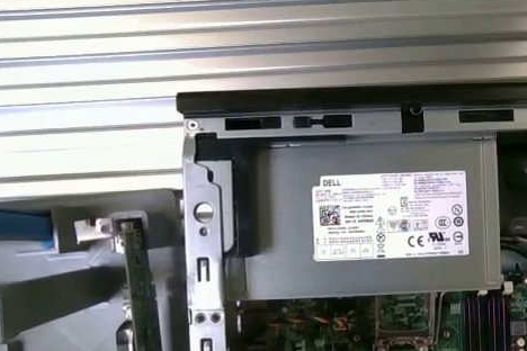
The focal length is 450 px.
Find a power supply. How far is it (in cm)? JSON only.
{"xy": [389, 215], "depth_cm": 22.3}
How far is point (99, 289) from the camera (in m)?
0.362
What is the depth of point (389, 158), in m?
0.223
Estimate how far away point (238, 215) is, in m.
0.210
